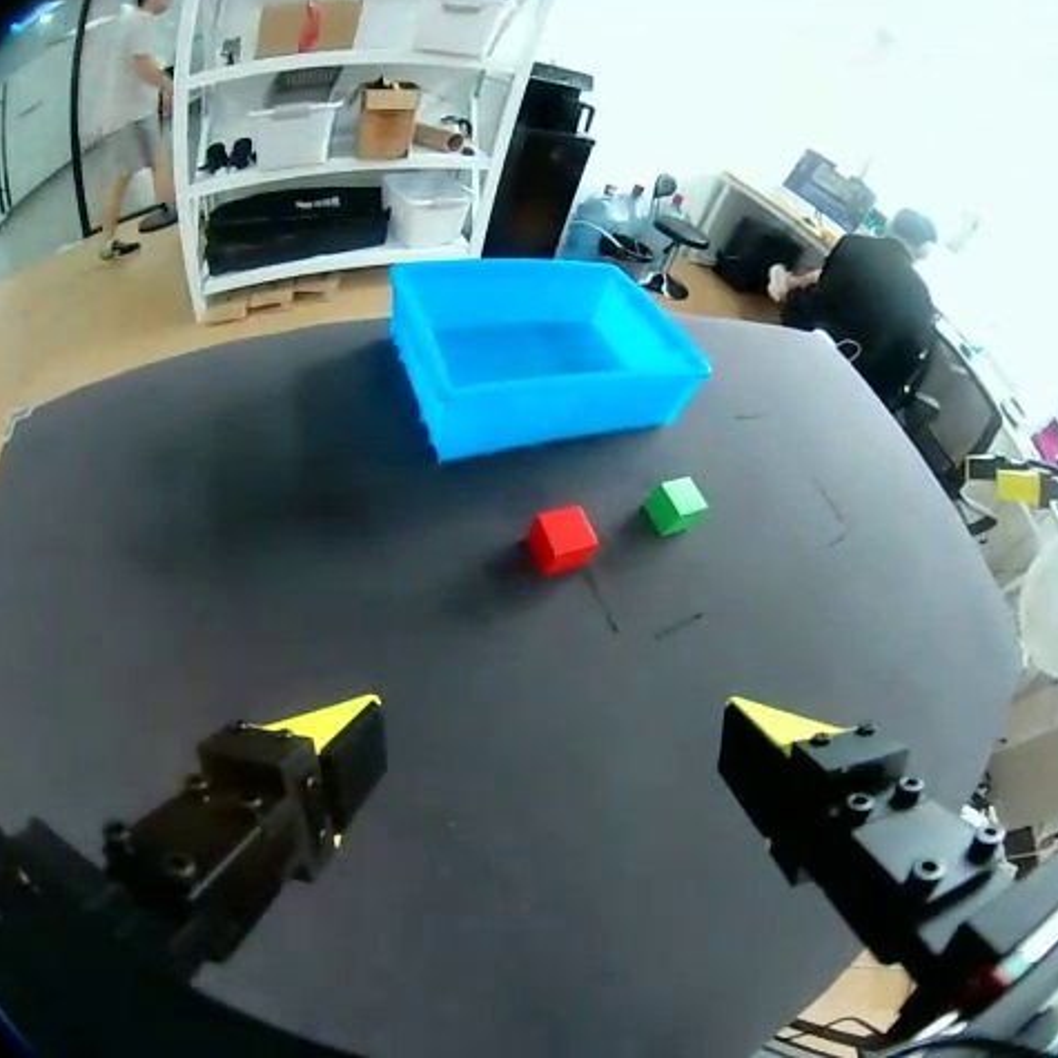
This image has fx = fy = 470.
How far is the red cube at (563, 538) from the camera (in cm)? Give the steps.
True size ≈ 4.0 cm
Opposite edges: (530, 550), (591, 529)
Size in pixels = √((591 − 530)² + (550 − 529)²) = 65 px
Distance from the camera = focal length × true size ÷ size in pixels = 470 × 4.0 ÷ 65 = 28.9 cm
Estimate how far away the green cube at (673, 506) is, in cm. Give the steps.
True size ≈ 4.1 cm
Opposite edges: (650, 520), (698, 492)
Size in pixels = √((698 − 650)² + (520 − 492)²) = 56 px
Distance from the camera = focal length × true size ÷ size in pixels = 470 × 4.1 ÷ 56 = 34.4 cm
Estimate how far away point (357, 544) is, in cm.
27.0
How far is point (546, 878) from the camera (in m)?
0.20
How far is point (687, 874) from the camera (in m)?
0.21
